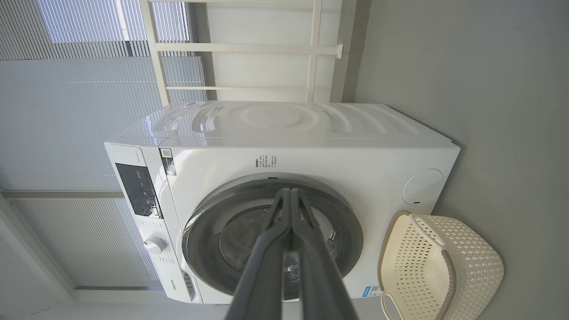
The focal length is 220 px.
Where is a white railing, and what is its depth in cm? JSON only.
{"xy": [313, 50], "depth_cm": 110.3}
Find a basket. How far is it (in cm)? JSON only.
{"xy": [419, 260], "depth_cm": 59.9}
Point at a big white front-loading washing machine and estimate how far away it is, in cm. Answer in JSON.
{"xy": [206, 159], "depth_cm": 45.4}
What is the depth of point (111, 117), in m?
1.267
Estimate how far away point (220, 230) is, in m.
0.537
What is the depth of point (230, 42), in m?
1.106
